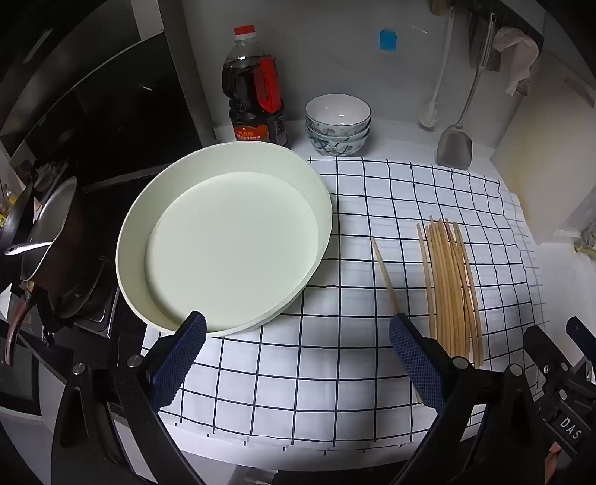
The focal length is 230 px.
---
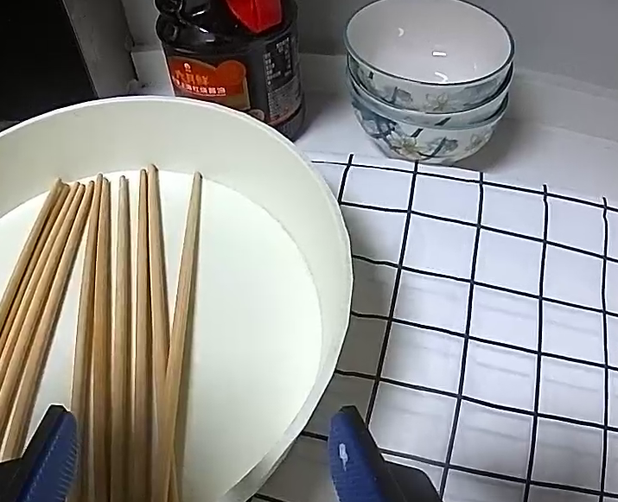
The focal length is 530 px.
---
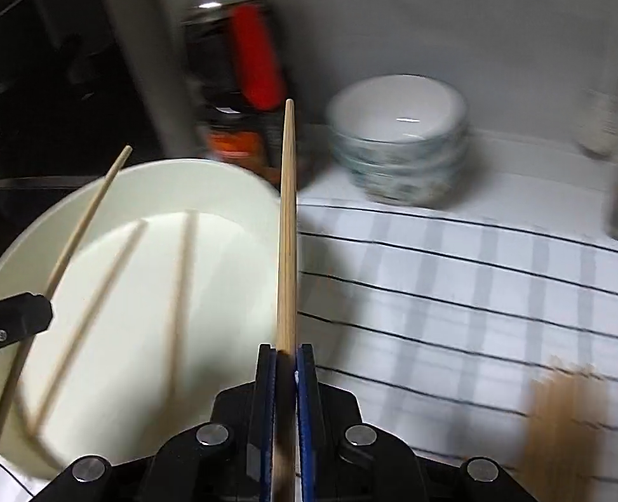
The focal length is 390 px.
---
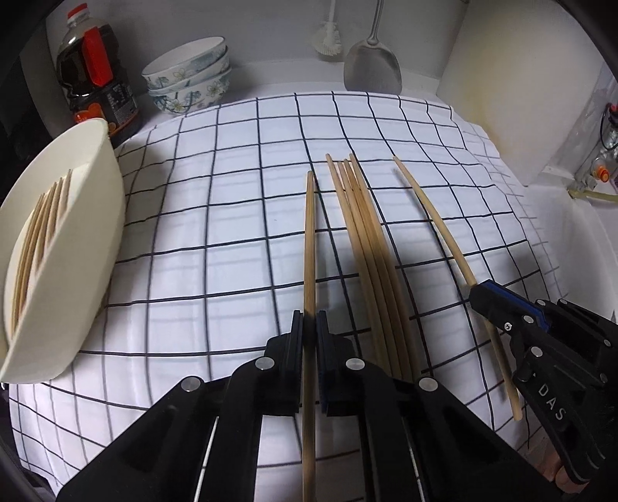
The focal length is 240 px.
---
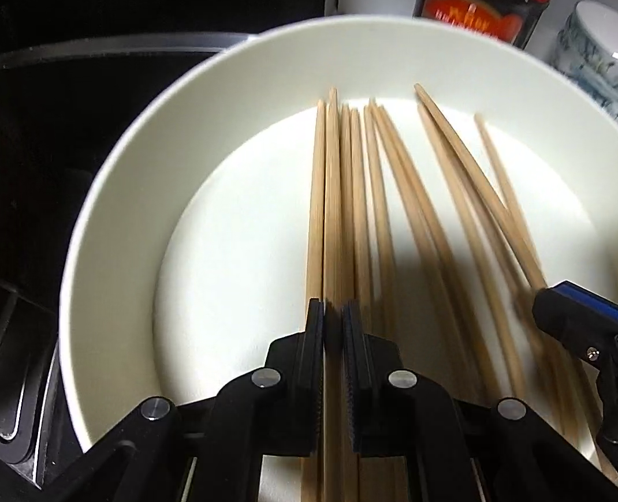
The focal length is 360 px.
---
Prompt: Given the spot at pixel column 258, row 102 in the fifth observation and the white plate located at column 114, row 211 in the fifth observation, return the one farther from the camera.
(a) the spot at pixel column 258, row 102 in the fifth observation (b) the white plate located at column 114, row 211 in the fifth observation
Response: (a) the spot at pixel column 258, row 102 in the fifth observation

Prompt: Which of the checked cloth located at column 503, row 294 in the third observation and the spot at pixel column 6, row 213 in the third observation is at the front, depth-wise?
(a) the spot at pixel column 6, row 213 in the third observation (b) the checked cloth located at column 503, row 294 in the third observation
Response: (b) the checked cloth located at column 503, row 294 in the third observation

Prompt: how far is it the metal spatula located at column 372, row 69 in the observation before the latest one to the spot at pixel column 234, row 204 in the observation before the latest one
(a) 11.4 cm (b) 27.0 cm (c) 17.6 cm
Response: (b) 27.0 cm

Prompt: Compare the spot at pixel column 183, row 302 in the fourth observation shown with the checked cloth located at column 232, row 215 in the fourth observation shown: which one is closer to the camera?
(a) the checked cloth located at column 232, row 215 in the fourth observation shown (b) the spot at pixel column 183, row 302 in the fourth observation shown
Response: (b) the spot at pixel column 183, row 302 in the fourth observation shown

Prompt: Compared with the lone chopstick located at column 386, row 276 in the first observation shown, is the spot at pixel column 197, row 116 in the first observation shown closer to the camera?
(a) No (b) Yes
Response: (a) No

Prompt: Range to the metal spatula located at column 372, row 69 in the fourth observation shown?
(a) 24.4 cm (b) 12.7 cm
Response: (a) 24.4 cm

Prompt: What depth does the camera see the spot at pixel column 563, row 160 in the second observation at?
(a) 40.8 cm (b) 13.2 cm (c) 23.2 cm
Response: (a) 40.8 cm

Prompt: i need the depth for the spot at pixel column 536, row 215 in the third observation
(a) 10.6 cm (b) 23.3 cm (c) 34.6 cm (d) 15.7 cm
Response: (c) 34.6 cm

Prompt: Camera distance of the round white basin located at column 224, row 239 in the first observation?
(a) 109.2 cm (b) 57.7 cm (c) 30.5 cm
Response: (c) 30.5 cm

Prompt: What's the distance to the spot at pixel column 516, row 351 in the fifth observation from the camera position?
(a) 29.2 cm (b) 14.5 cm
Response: (b) 14.5 cm

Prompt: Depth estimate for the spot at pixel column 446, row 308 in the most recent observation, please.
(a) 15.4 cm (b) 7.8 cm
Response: (a) 15.4 cm

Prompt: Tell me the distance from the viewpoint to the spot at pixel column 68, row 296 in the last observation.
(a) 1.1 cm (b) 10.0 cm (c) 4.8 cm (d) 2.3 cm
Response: (b) 10.0 cm

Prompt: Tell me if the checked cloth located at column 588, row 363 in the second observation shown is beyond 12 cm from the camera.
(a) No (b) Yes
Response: (b) Yes

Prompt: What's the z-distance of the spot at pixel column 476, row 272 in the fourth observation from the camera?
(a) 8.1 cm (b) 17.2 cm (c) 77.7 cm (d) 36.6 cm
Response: (b) 17.2 cm

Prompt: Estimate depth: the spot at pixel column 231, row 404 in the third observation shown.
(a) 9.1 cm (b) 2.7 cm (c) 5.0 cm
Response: (a) 9.1 cm

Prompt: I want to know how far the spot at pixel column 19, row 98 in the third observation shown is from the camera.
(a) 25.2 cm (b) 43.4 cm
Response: (b) 43.4 cm

